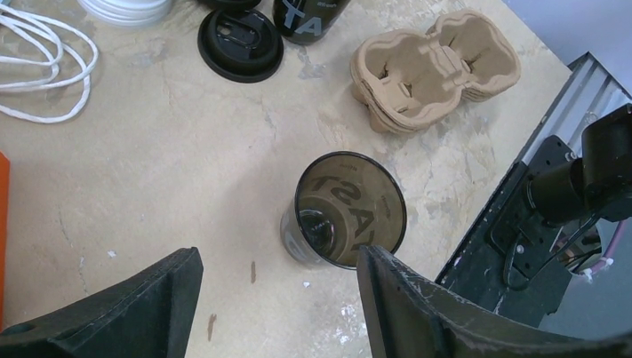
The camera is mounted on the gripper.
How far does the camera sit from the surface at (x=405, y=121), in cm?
36.7
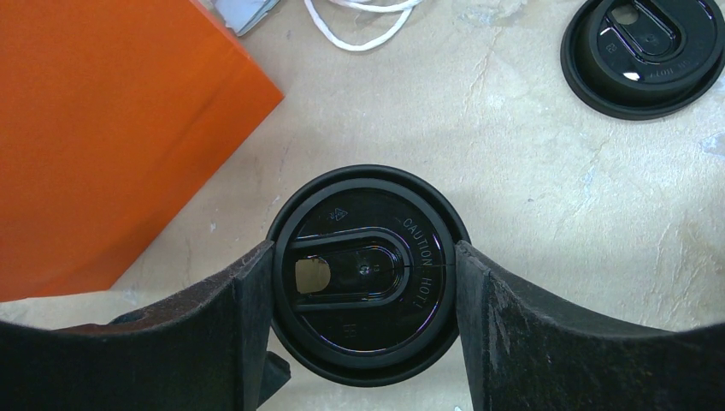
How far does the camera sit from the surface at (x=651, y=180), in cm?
22.2
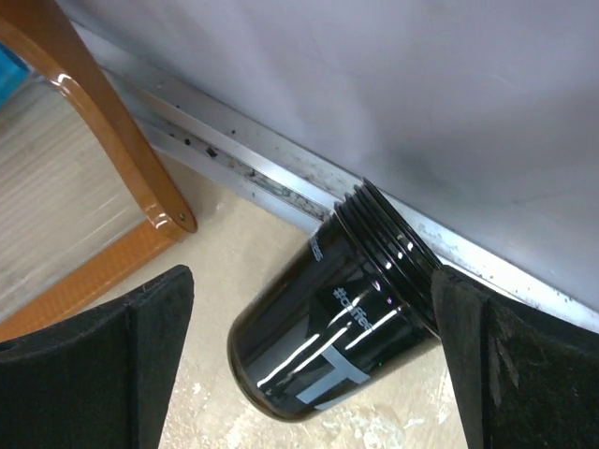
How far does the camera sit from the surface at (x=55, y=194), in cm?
26.7
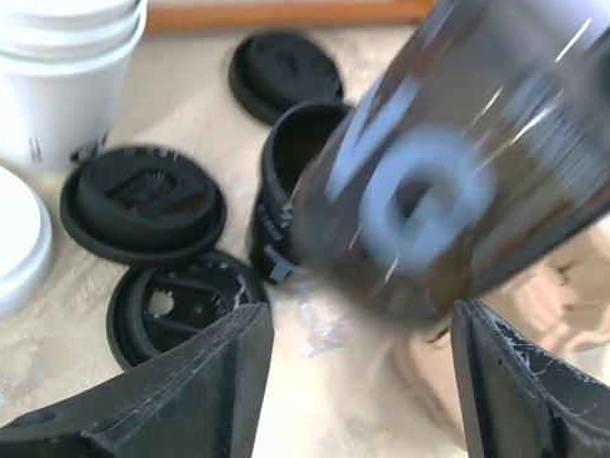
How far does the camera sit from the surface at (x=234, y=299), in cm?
31.8
